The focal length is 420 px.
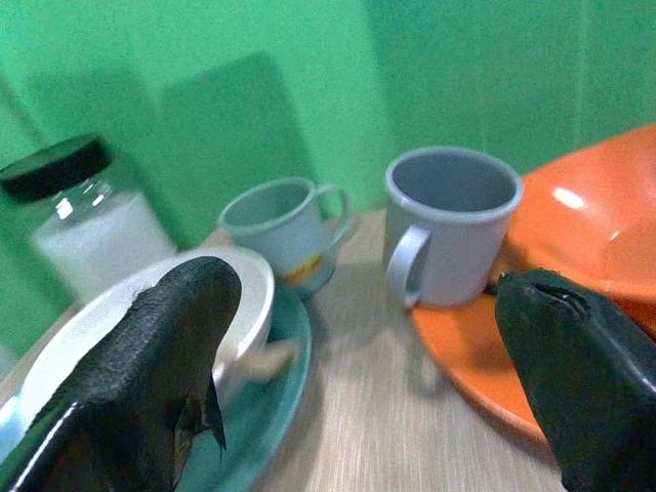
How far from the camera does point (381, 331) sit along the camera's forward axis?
297 mm

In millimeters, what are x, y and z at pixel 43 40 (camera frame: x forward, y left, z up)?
(369, 254, 181)

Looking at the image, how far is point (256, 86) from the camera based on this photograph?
37.7 cm

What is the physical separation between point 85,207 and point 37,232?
45 millimetres

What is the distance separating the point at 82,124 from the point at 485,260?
0.389 meters

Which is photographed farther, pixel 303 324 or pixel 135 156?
pixel 135 156

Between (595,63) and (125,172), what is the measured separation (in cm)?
42.7

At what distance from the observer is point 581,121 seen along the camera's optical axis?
14.50 inches

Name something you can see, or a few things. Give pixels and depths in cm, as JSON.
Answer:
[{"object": "teal plate", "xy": [272, 410], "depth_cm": 23.9}, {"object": "grey mug", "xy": [452, 219], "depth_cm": 22.4}, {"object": "pale green mug", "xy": [292, 230], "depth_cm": 31.8}]

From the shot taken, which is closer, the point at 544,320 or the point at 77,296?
the point at 544,320

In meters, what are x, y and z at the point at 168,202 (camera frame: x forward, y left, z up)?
(0.440, 0.171, 0.045)

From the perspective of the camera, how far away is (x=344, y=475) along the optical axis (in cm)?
22.3

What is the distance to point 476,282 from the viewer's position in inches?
9.98

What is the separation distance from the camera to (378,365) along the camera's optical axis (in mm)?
275

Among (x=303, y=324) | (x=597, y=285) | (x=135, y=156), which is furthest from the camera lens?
(x=135, y=156)

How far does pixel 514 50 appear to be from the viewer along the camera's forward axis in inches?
13.58

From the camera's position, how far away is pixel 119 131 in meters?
0.406

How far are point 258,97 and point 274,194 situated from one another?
3.51 inches
